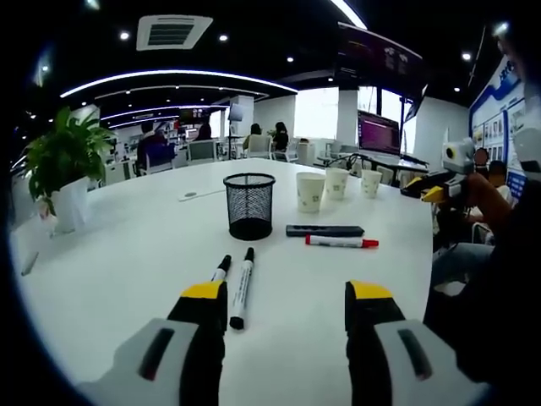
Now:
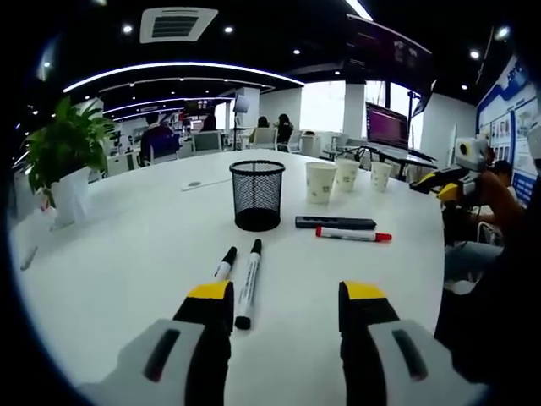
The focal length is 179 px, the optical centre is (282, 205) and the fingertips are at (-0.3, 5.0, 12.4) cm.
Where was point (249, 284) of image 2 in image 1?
[242, 289]
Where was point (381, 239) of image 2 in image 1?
[368, 245]
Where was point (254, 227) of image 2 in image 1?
[246, 237]
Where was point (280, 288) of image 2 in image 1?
[271, 293]
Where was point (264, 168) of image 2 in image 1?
[255, 181]
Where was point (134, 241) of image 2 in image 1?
[134, 249]
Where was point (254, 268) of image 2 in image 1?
[246, 274]
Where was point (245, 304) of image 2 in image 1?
[239, 307]
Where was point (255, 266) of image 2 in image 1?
[248, 273]
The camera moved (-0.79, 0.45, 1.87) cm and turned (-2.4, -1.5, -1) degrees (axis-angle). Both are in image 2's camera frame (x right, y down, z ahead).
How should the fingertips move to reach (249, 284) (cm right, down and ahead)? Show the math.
In image 1: (242, 289)
Lens distortion: small
Without the rotation = (242, 289) rotated by (2.4, 1.5, 1) degrees = (246, 279)
Disparity in y = 279 - 284 = -5 px, too small to triangulate
Depth by eye ≈ 17.2 cm
Right of the camera ≈ -3.5 cm
Down from the camera ≈ 8.2 cm
From the fingertips = (right, down, depth) - fingertips = (-3.5, 8.2, 17.2) - (-0.3, 5.0, 12.4) = (-3.2, 3.2, 4.8) cm
If I closed now, would that point be between the fingertips? no
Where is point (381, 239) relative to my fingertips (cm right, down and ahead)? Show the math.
In image 1: (368, 245)
Lens distortion: too large to triangulate
Depth by eye ≈ 25.9 cm
Right of the camera ≈ 16.3 cm
Down from the camera ≈ 5.6 cm
From the fingertips = (right, down, depth) - fingertips = (16.3, 5.6, 25.9) - (-0.3, 5.0, 12.4) = (16.6, 0.6, 13.5) cm
If I closed now, would that point be between the fingertips? no
